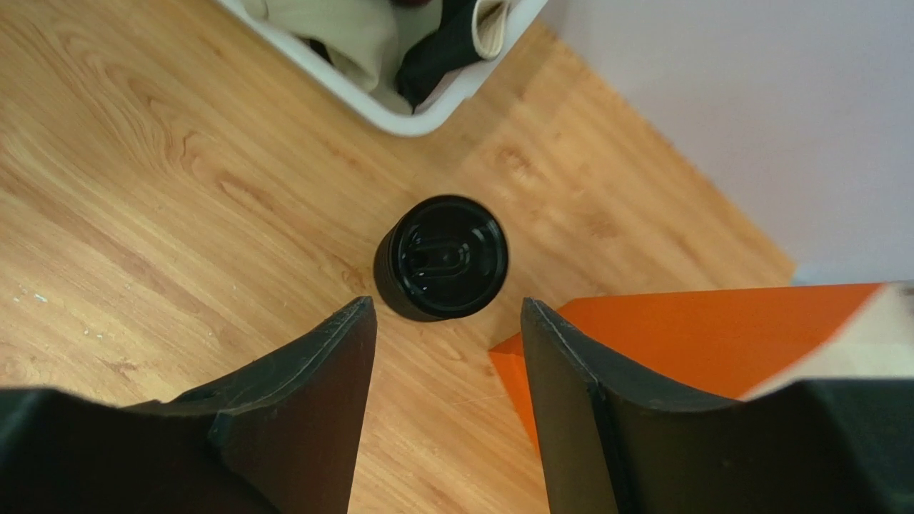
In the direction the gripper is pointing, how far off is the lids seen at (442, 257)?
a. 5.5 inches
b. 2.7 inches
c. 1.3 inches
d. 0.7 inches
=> a. 5.5 inches
